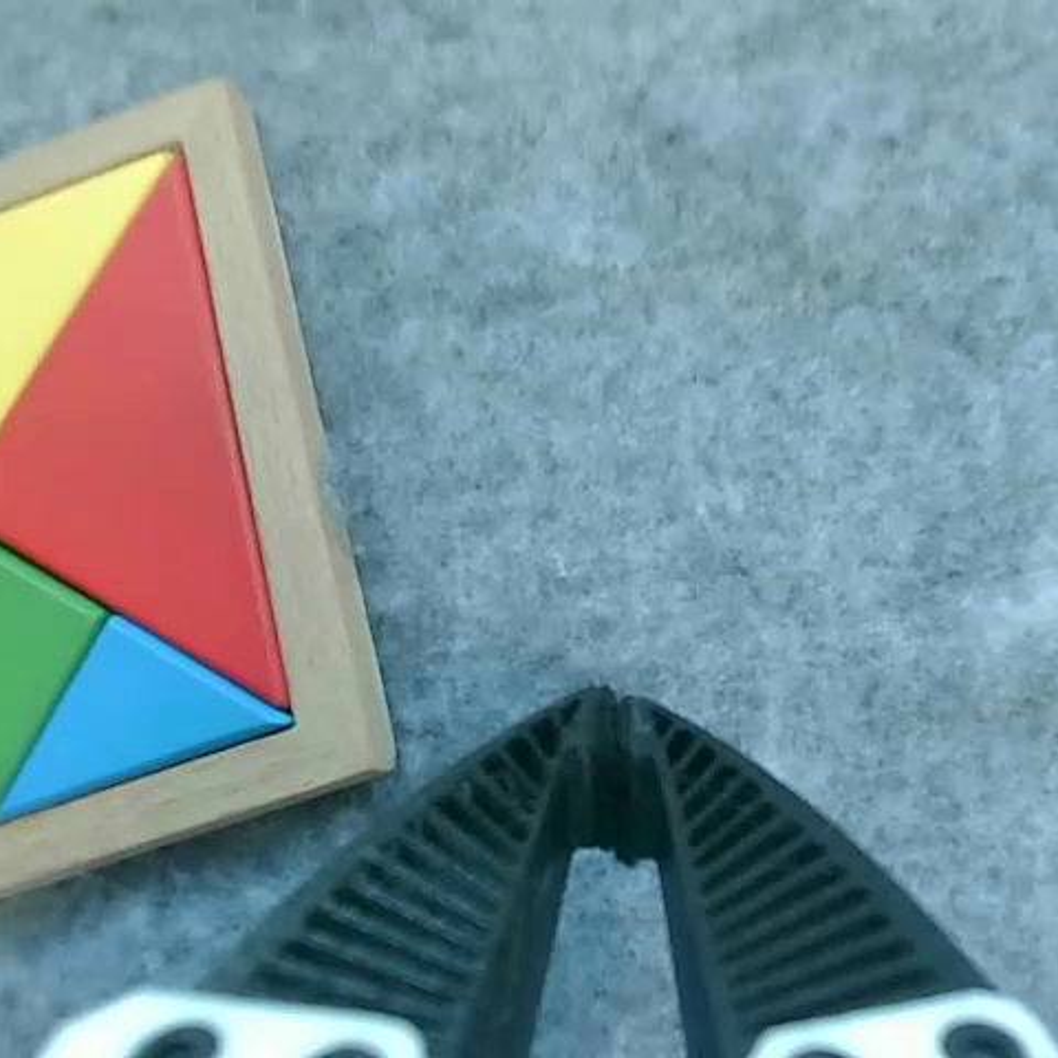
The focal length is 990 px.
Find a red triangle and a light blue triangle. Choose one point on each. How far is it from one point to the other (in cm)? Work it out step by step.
Red triangle: at (111, 474), depth ≈ 15.5 cm
Light blue triangle: at (139, 710), depth ≈ 14.6 cm
Gap across the image ≈ 3.6 cm
Depth gap = 15.5 - 14.6 = 0.9 cm
Straight-line distance = √(gap across the image² + depth gap²) = √(3.6² + 0.9²) = 3.7 cm
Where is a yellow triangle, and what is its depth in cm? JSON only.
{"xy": [23, 263], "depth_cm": 16.8}
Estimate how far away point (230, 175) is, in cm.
16.5
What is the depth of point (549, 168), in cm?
16.6
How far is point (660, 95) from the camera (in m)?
0.166
